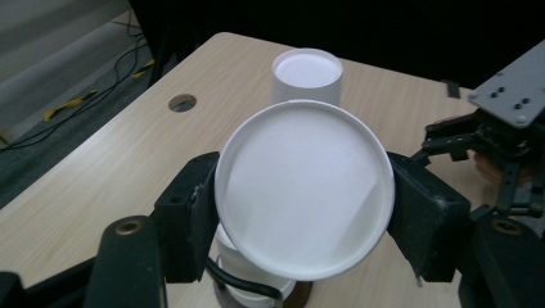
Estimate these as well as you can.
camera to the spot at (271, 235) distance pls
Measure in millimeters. That's 86 mm.
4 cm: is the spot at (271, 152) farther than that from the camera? Yes
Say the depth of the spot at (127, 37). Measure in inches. It's roughly 71 in from the lens.
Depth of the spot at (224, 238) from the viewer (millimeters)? About 180 mm.
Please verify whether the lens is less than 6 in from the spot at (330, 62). No
